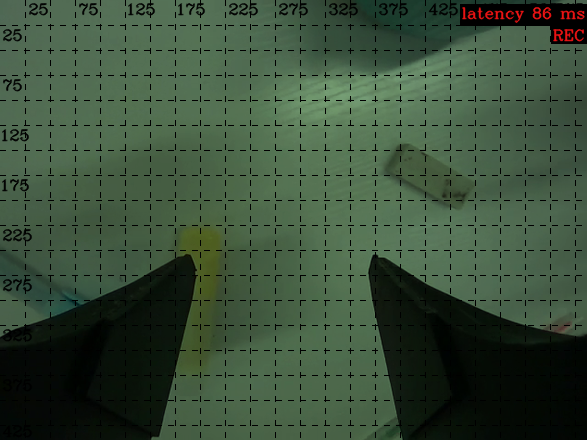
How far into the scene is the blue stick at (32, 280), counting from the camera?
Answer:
About 21.7 cm
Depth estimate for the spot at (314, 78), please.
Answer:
About 21.5 cm
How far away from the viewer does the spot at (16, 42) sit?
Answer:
About 19.4 cm
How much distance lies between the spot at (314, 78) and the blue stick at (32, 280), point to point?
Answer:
About 21.0 cm
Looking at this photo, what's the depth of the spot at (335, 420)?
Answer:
About 27.1 cm
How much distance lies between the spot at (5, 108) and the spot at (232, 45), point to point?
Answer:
About 13.3 cm
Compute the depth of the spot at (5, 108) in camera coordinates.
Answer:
About 20.0 cm
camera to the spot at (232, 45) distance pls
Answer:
About 20.6 cm
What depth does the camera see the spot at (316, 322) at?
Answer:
About 25.1 cm
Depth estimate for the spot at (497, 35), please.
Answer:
About 22.1 cm
